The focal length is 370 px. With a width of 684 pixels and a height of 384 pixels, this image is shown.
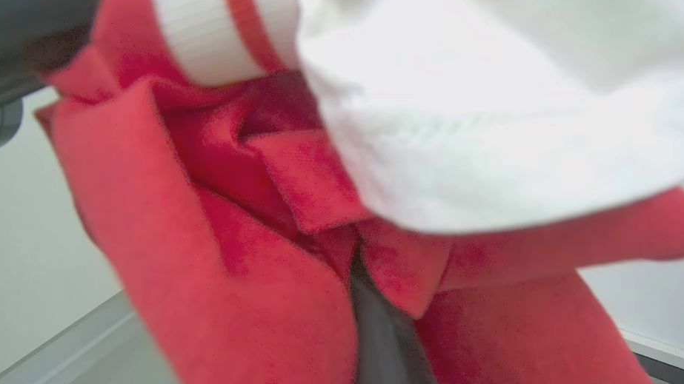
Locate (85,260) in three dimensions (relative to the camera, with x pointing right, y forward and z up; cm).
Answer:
(-48.5, 67.7, -13.0)

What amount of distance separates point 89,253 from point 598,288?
0.886 metres

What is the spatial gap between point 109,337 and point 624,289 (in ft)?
3.064

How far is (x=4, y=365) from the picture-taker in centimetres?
59.8

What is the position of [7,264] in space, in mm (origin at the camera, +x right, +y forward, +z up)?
(-551, 580, -119)

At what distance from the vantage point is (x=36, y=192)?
1.978ft

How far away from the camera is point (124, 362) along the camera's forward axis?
70.1cm

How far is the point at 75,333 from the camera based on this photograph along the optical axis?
68.2 centimetres

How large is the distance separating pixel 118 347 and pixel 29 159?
1.360 ft

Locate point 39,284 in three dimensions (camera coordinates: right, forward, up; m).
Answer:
(-0.529, 0.620, -0.162)

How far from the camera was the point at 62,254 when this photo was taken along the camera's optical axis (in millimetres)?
643

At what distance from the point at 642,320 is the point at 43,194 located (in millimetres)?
983

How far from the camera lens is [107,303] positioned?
0.723m

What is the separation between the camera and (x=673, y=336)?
1.648ft

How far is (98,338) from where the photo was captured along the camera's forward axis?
72.0cm

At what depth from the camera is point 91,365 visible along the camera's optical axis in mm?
711

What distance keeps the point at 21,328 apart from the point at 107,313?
143 mm

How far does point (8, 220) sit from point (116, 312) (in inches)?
10.73
